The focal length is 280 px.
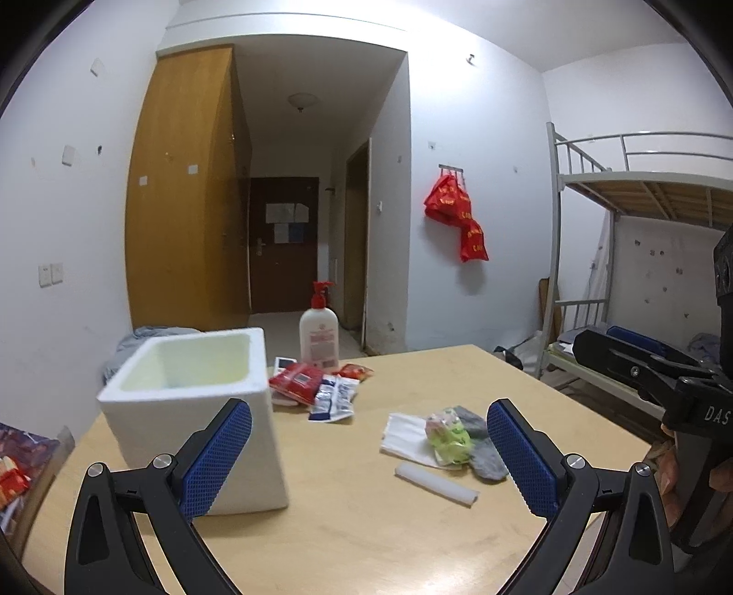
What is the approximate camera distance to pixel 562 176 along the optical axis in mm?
1174

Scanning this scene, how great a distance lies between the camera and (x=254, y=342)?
0.322 meters

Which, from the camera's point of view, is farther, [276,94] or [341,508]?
[276,94]

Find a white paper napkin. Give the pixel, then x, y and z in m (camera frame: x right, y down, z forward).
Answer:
[406,440], at (0.055, 0.174, 0.377)

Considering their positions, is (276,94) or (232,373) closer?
(232,373)

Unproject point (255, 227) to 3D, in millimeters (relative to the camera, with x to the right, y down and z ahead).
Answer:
(-1651, -1342, 3772)

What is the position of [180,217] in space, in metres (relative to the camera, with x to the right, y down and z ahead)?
(-1.127, -0.608, 1.341)

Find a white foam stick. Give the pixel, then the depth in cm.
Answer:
(435, 483), 29.2 cm

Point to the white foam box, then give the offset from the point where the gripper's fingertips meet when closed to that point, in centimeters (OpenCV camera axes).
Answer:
(197, 412), offset (-14.2, 4.4, 6.5)

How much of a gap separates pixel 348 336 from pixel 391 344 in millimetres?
1112

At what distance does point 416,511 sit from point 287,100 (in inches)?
125.81

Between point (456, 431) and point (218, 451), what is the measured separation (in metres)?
0.332

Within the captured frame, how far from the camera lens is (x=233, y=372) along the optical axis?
35.2cm

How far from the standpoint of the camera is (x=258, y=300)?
13.263ft

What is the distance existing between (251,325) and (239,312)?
27.13 inches

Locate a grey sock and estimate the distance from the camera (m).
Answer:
(484, 451), 0.341 m

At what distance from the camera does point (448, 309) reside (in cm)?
194.6

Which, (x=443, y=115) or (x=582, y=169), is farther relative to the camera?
(x=443, y=115)

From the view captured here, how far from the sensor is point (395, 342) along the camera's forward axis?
2077mm

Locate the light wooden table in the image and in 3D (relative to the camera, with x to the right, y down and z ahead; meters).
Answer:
[348,540], at (-0.020, 0.225, 0.221)

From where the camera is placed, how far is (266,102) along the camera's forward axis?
2136mm

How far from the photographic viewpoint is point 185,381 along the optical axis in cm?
32.7
